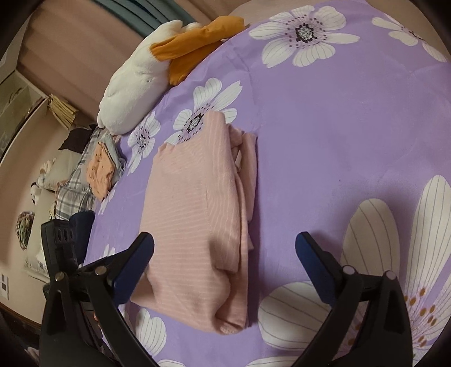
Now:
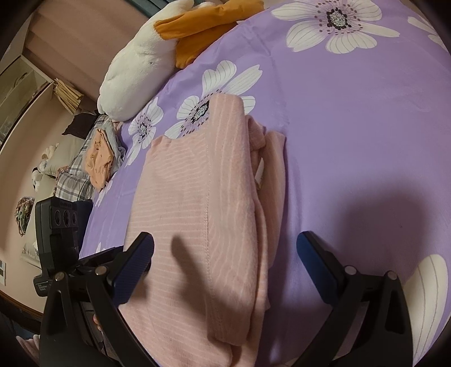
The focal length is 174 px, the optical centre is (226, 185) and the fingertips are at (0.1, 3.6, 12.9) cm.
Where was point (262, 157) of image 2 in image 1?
[240, 150]
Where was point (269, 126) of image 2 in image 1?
[247, 130]
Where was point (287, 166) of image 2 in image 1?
[257, 157]
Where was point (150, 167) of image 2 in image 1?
[159, 166]
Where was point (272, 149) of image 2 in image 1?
[247, 145]
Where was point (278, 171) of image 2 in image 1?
[251, 160]
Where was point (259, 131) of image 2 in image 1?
[238, 133]
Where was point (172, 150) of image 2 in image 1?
[177, 151]
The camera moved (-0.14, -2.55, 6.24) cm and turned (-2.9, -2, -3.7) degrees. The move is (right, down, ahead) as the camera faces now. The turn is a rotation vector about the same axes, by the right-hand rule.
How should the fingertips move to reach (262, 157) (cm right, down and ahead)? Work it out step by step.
Match in image 1: (240, 150)
Lens distortion: small
With the camera's turn undone = (240, 150) rotated by (2.9, 2, 3.7) degrees = (249, 142)
Shift in y = 142 − 157 = -15 px
Pixels from centre = 142 − 185 = -43 px
Depth = (focal length × move down − pixels from centre × move ahead) / shift = (174 × (-2.55) − (-43) × 6.24) / (-15) = (-443.7 − (-268.32)) / (-15) = -175.38 / (-15) = 11.7 cm
Right of the camera = (x − centre x) × depth / focal length = (262 − 226) × 11.7 / 174 = 2.4 cm
Down from the camera = (y − centre y) × depth / focal length = (157 − 185) × 11.7 / 174 = -1.9 cm
Offset = (right, down, depth) − fingertips = (2.4, -1.9, 11.7) − (0.1, 3.6, 12.9) = (2.3, -5.5, -1.2) cm
Between the fingers? no
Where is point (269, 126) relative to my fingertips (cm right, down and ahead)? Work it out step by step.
Match in image 1: (247, 130)
Lens distortion: too large to triangulate
Depth ≈ 16.4 cm
Right of the camera ≈ 4.3 cm
Down from the camera ≈ -5.8 cm
Offset = (right, down, depth) − fingertips = (4.3, -5.8, 16.4) − (0.1, 3.6, 12.9) = (4.2, -9.4, 3.5) cm
Between the fingers? no
